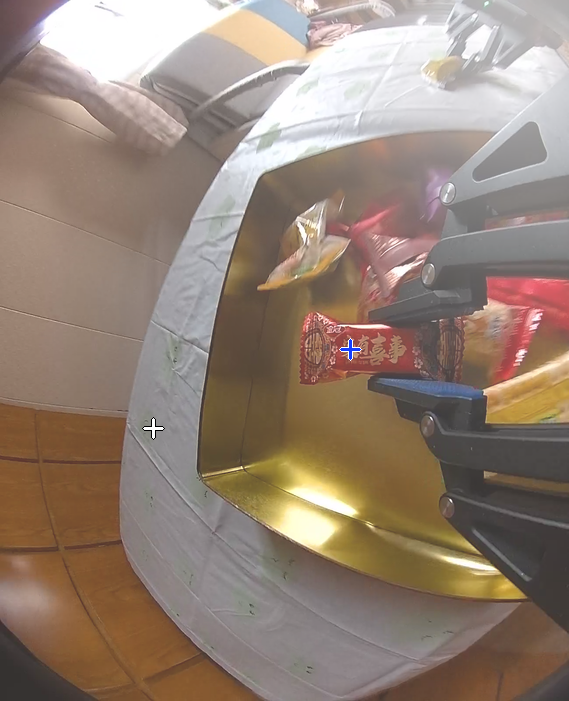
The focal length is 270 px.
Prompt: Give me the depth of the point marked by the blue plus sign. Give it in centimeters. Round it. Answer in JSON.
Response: {"answer_cm": 11}

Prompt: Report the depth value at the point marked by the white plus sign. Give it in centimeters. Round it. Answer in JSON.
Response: {"answer_cm": 32}

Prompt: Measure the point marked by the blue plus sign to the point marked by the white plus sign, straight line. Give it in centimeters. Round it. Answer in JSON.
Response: {"answer_cm": 33}

